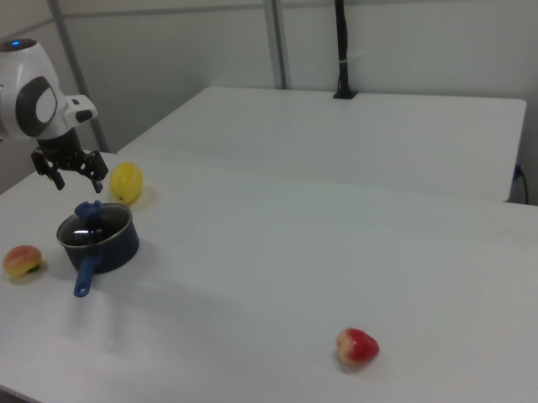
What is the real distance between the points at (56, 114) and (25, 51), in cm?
12.9
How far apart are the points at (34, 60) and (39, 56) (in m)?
0.017
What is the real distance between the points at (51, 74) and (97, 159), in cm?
19.8
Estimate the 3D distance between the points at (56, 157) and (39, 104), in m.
0.180
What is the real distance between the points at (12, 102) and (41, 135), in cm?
14.9
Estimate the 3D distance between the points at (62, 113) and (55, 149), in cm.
7.8
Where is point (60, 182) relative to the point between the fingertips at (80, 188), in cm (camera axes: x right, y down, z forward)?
-4.3, -1.3, 0.0
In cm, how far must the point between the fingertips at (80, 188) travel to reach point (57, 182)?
4.8
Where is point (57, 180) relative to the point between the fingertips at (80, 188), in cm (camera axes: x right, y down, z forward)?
-4.5, -1.6, -1.3
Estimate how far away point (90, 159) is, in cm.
104.1
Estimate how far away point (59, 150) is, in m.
1.009
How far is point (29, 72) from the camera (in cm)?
86.9
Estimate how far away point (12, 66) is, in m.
0.856
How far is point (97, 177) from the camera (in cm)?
107.8
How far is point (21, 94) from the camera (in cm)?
83.7
